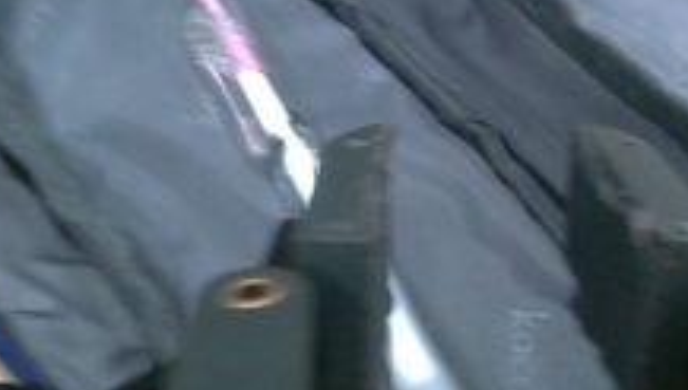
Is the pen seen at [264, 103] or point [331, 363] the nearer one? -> Point [331, 363]
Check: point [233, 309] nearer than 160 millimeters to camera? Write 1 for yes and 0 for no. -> 1
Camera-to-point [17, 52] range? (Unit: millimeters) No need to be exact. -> Approximately 180 millimeters
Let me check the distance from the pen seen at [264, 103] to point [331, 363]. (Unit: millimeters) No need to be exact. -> Approximately 115 millimeters
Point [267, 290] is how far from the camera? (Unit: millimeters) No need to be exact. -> Approximately 75 millimeters
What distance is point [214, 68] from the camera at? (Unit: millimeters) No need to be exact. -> Approximately 189 millimeters
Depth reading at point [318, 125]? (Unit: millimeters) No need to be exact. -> Approximately 181 millimeters
